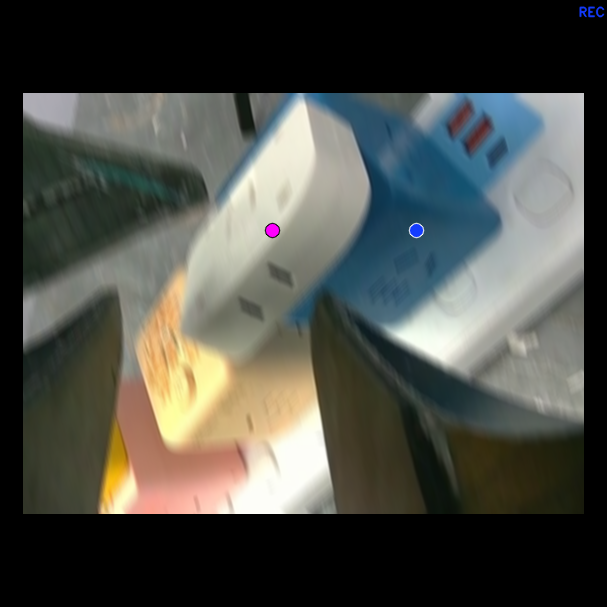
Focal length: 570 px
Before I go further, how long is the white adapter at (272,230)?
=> 6.8 cm
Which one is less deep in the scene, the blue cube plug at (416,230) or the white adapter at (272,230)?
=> The white adapter
